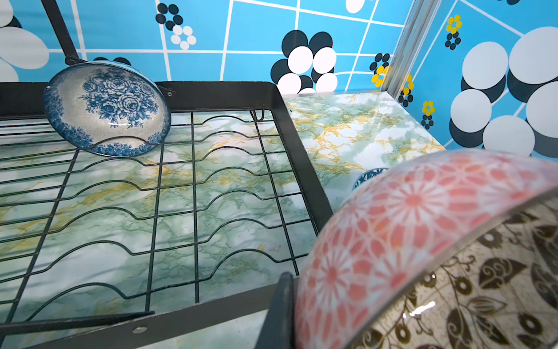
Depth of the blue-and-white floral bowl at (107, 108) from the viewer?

32 cm

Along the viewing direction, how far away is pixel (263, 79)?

50 cm

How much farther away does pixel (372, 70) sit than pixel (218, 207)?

25 cm

